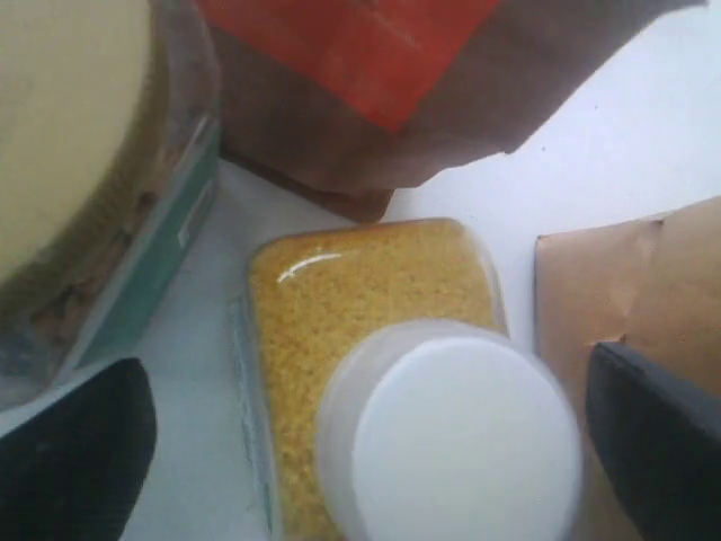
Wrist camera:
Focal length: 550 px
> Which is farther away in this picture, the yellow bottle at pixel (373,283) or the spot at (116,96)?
yellow bottle at pixel (373,283)
